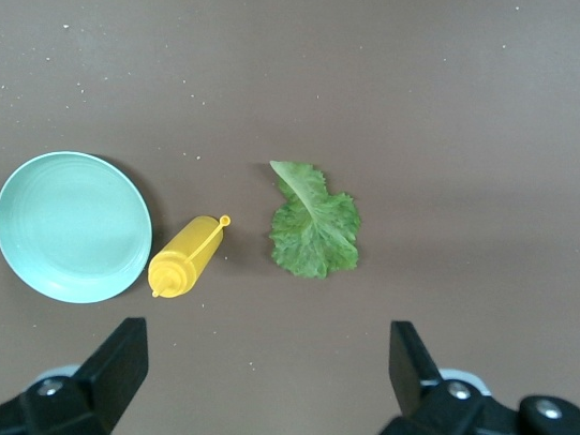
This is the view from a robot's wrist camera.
If the leaf and the yellow squeeze bottle at pixel (176, 268) were packed in a box in reverse order from how the photo shows them, which side would the yellow squeeze bottle at pixel (176, 268) be on, right or left? right
To widen the gap between the leaf and the yellow squeeze bottle at pixel (176, 268) by moving only the yellow squeeze bottle at pixel (176, 268), should it be shoved left or right in the image? left
